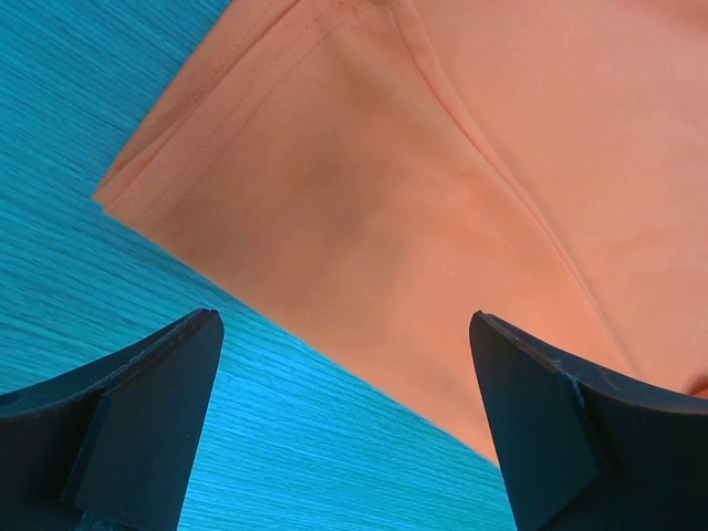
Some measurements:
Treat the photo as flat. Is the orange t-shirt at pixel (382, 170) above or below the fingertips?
above

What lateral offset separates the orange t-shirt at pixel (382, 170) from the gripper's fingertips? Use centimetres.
1.6 centimetres to the right

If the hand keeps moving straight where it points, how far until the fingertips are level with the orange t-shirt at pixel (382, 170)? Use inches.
2.9 inches

